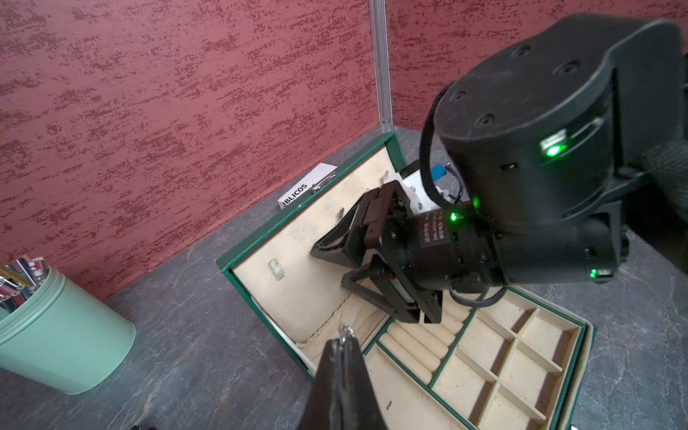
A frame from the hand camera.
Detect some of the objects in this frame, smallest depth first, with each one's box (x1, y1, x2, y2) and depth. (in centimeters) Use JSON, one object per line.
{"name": "green jewelry box", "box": [216, 133, 594, 430], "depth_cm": 24.5}
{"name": "white printed sign", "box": [278, 163, 337, 209], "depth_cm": 59.8}

